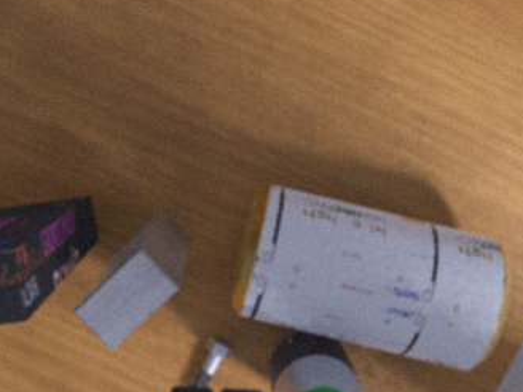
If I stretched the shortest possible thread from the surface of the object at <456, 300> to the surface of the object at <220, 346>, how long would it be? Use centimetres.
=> 2.7cm
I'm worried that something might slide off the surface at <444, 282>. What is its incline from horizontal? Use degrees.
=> 20°
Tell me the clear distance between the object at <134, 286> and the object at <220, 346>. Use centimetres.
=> 4.4cm
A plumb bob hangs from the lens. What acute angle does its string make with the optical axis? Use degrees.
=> 7°
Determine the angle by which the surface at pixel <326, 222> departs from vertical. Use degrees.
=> 42°
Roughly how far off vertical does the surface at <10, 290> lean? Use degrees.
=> 88°
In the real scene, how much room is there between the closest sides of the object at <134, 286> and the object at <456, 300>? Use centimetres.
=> 2.6cm
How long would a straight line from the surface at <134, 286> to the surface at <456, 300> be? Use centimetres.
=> 14.9cm
